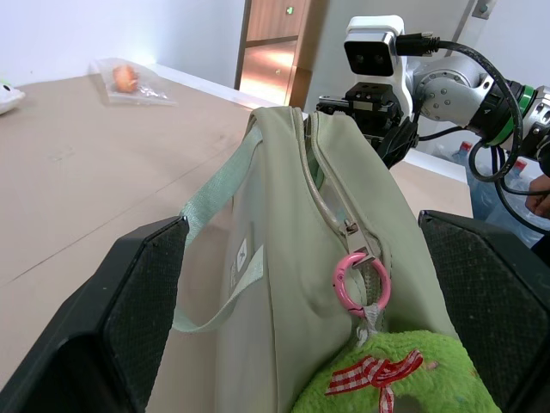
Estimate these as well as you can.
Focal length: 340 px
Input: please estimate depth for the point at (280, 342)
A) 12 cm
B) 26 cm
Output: A
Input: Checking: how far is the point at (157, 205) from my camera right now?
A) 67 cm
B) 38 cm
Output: B
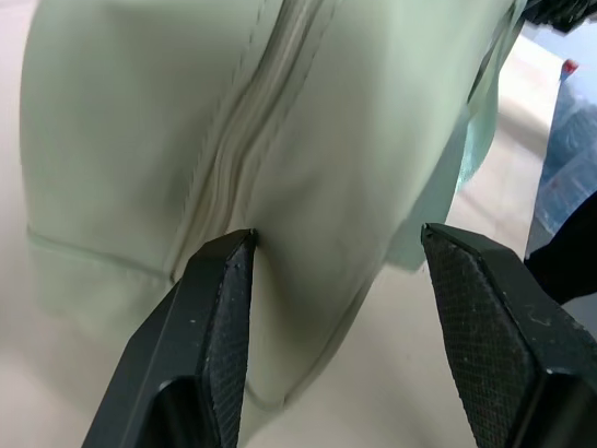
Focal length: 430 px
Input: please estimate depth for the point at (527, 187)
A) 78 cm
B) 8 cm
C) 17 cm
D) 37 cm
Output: D
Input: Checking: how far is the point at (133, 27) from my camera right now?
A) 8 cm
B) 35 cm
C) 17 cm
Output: A
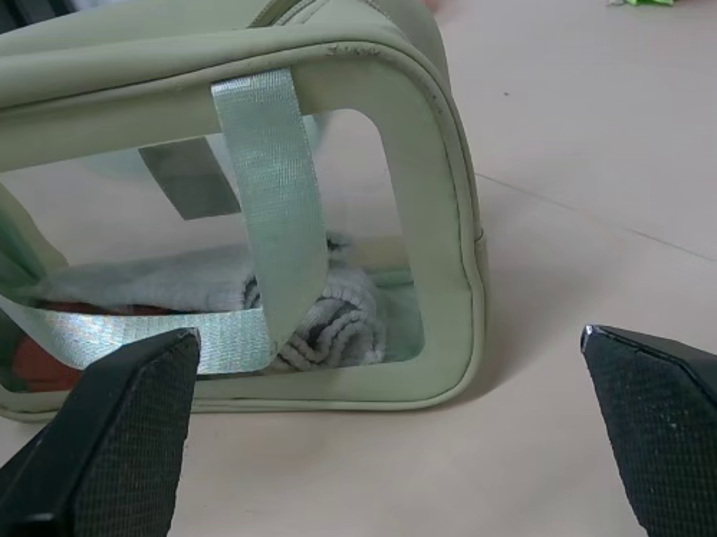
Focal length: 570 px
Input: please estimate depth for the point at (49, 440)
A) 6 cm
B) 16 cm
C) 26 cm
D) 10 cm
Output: A
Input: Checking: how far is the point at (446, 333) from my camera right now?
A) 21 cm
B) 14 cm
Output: A
